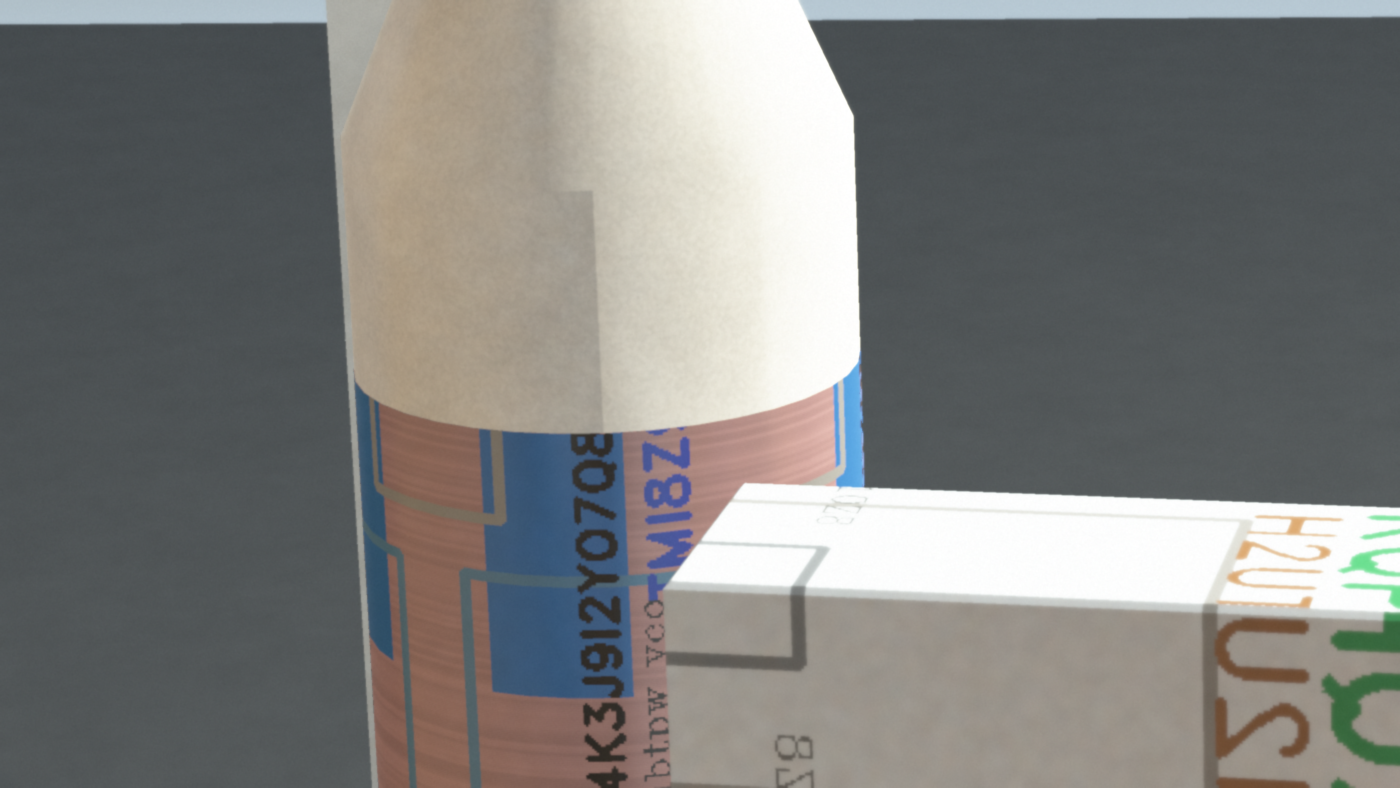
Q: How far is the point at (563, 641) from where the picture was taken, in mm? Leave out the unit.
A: 747
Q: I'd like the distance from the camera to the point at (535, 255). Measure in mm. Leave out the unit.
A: 731
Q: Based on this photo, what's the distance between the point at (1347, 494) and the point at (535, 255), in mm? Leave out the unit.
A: 2926
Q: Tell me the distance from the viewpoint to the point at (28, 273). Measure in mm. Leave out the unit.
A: 4327
